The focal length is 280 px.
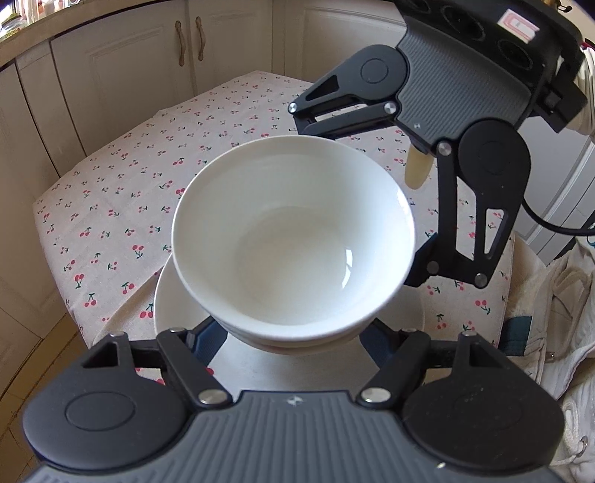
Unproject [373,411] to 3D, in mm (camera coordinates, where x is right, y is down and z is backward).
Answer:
(18, 37, -55)

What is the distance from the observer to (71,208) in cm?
27.2

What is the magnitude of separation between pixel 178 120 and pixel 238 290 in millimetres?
389

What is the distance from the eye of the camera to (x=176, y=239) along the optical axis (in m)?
0.107

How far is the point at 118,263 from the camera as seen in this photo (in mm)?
230

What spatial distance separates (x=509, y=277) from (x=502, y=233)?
0.604 feet

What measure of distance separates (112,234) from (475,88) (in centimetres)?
33.3

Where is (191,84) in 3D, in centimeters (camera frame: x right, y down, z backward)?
(-30.8, -48.2, -66.9)

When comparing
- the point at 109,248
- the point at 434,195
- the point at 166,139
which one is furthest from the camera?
the point at 166,139

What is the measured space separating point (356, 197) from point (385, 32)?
0.797 m

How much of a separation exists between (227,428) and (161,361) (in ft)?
0.173

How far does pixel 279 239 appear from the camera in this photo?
0.510 feet

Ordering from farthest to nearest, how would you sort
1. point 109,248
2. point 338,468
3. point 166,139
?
point 166,139 > point 109,248 > point 338,468

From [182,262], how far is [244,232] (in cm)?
5.2

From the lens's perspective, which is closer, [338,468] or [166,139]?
[338,468]

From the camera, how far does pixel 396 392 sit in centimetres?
6.1

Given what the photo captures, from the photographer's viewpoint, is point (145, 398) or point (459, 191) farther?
point (459, 191)

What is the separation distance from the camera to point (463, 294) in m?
0.223

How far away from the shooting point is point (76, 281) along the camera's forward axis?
215 mm

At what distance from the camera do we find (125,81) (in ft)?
1.604

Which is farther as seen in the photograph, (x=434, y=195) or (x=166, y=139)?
(x=166, y=139)

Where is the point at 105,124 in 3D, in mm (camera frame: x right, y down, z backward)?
(-465, -306, -509)

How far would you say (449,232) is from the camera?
0.403 ft
